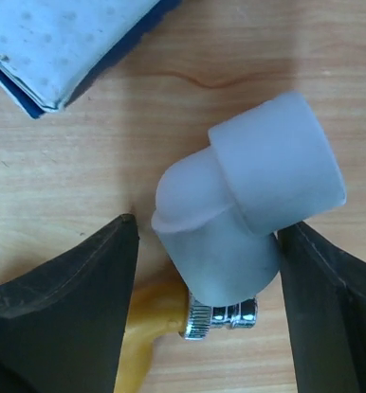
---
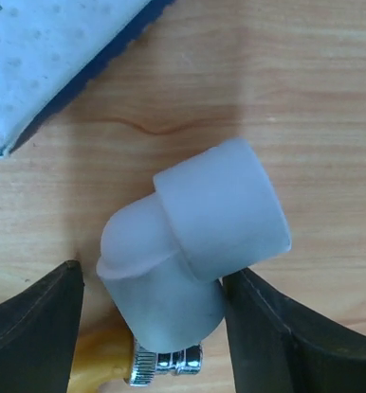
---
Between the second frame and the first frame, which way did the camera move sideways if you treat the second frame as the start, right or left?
Left
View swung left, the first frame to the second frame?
No
